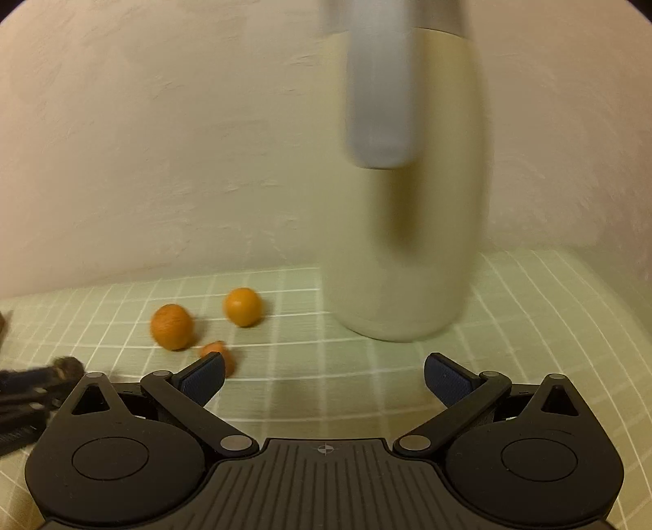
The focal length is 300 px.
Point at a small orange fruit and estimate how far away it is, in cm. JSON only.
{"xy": [243, 304], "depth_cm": 23.9}
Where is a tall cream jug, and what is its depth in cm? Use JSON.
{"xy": [401, 127], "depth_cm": 9.8}
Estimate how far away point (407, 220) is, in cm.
16.2
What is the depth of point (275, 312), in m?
0.264
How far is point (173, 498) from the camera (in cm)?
3.8
